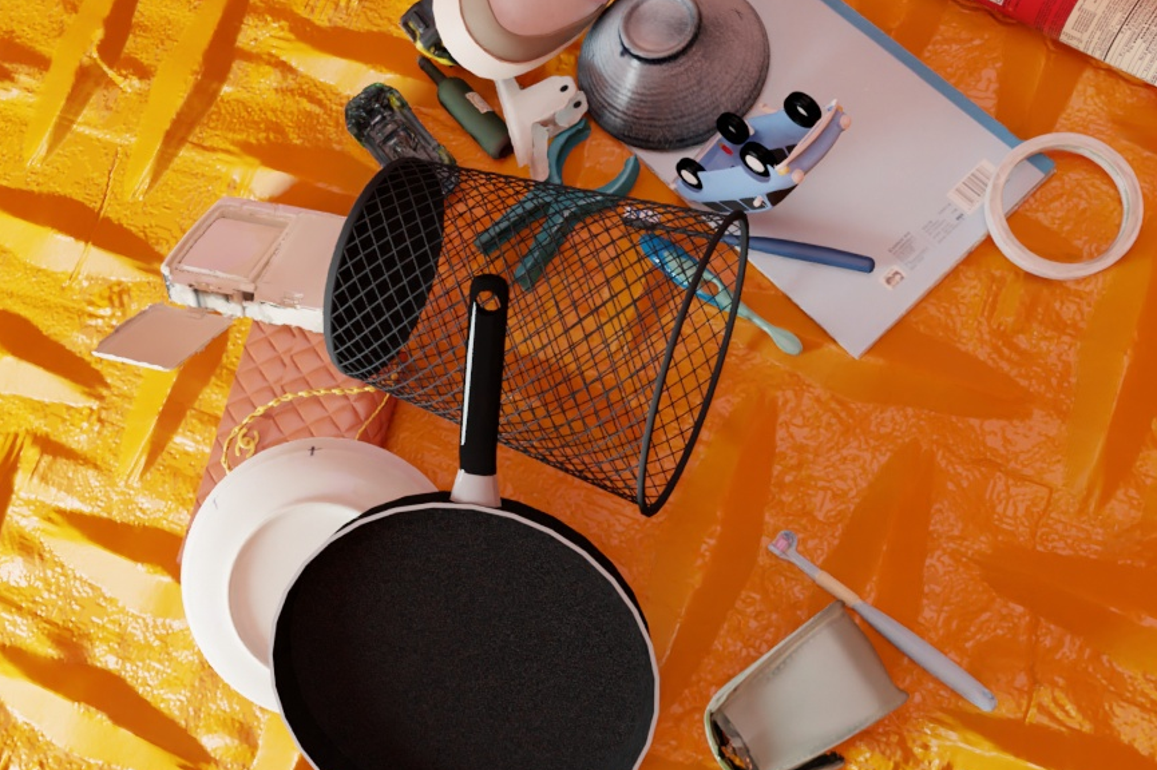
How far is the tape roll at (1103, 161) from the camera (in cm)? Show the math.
Edges: (983, 206), (1144, 206)
Real span across the view ≈ 10.0 cm
Apparent span = 1144 - 983 = 161 px
Focal length ≈ 1230 px
Distance = focal length * real span / apparent span = 1230 * 10.0 / 161 = 76.4 cm
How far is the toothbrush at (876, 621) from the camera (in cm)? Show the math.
Edges: (776, 537), (996, 707)
Real span across the view ≈ 16.5 cm
Apparent span = sqrt((996 - 776)^2 + (707 - 537)^2) = 278 px
Distance = focal length * real span / apparent span = 1230 * 16.5 / 278 = 73.0 cm
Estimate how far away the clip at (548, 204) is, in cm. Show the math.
Edges: (636, 156), (522, 288)
Real span across the view ≈ 12.2 cm
Apparent span = sqrt((636 - 522)^2 + (288 - 156)^2) = 174 px
Distance = focal length * real span / apparent span = 1230 * 12.2 / 174 = 86.2 cm
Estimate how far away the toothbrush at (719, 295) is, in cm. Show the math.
Edges: (640, 236), (794, 355)
Real span across the view ≈ 12.8 cm
Apparent span = sqrt((794 - 640)^2 + (355 - 236)^2) = 195 px
Distance = focal length * real span / apparent span = 1230 * 12.8 / 195 = 80.7 cm
